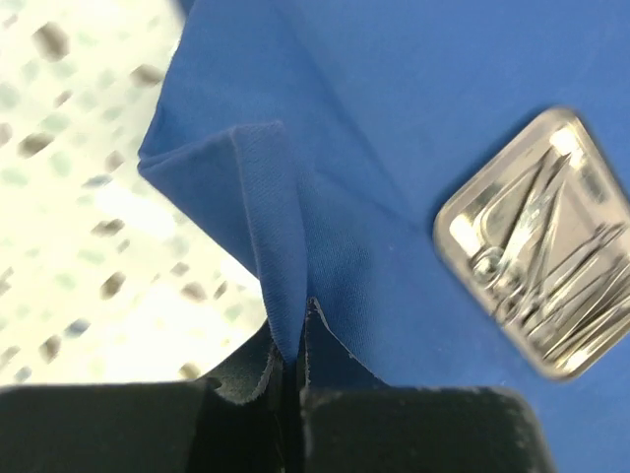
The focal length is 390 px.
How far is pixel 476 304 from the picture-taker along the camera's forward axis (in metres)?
0.36

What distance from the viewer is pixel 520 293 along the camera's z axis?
14.17 inches

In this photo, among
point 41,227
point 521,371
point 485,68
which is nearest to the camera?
point 41,227

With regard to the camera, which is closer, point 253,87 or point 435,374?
point 253,87

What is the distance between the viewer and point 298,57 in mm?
278

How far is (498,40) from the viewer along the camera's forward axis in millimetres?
303

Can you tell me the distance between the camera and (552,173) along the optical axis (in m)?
0.34

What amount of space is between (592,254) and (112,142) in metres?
0.43

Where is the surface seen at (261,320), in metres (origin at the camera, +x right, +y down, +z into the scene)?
(-0.051, 0.068, 0.324)

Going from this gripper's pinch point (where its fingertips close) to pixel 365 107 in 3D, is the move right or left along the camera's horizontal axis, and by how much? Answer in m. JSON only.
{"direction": "right", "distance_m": 0.042}

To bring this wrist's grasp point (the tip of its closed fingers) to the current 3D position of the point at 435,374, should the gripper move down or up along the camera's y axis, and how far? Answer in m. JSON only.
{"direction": "down", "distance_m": 0.094}

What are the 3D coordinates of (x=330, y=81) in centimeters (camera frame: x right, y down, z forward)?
(0.7, -11.9, 28.7)

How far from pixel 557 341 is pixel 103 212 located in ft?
1.41

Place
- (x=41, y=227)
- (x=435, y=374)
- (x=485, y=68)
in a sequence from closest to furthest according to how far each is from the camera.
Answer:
(x=41, y=227)
(x=485, y=68)
(x=435, y=374)

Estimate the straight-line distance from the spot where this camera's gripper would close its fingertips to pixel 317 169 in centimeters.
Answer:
16.0

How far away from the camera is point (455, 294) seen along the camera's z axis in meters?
0.35

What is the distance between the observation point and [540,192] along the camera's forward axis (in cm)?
33.8

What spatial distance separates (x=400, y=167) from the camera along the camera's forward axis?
312 millimetres

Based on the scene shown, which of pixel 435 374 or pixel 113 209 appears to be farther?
pixel 435 374

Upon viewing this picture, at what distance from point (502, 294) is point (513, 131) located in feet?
0.48

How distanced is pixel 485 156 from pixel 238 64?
211 mm

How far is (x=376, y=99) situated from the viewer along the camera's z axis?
29.6 centimetres

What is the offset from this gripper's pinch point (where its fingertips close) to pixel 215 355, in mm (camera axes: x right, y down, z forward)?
(-82, 73, 176)

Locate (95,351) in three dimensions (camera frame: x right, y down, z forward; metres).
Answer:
(-0.181, 0.090, 0.305)

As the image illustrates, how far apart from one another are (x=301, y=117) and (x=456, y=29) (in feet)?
0.46

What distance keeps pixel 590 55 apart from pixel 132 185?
0.39 meters

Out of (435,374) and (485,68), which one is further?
(435,374)
